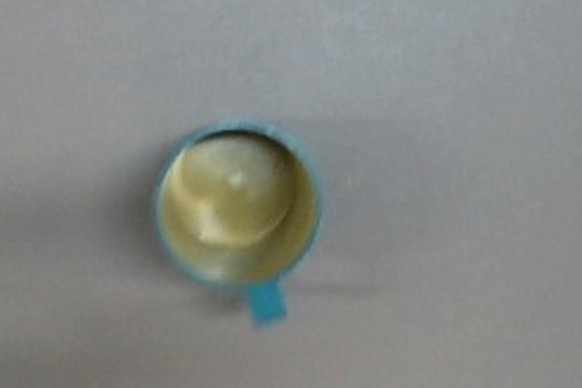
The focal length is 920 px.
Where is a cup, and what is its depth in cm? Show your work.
Position in the image: (240, 185)
Edges: (207, 284), (269, 125)
Apparent size = √((269 - 207)² + (284 - 125)²) = 171 px
Physical size ≈ 9.8 cm
Depth = focal length · physical size / apparent size = 920 · 9.8 / 171 = 52.7 cm
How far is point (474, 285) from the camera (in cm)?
54.9
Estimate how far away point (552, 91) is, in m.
0.532
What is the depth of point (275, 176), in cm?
53.8
